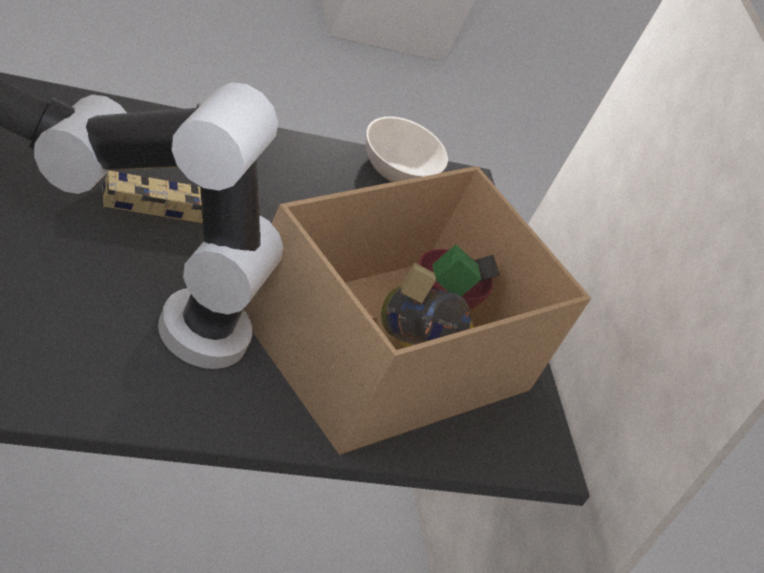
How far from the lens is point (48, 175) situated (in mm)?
2148

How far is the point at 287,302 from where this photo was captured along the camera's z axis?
2161 mm

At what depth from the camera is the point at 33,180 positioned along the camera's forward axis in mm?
2299

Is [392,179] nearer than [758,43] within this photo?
No

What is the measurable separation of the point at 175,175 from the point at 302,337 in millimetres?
443

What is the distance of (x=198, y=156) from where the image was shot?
194.6 centimetres

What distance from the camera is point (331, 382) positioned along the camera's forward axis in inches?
83.35

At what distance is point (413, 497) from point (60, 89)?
4.109 feet

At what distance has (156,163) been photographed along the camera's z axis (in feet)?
6.707

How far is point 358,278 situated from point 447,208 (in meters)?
0.184

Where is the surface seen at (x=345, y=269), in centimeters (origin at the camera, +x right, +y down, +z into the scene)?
(-5.9, -2.7, 236.8)

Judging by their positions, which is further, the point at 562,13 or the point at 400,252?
the point at 562,13

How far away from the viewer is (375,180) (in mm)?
2627

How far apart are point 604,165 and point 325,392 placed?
2.674 feet

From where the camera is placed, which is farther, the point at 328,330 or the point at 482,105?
the point at 482,105

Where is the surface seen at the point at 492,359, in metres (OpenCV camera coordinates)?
(0.164, 0.109, 2.203)

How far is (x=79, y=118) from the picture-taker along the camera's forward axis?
2.120 metres
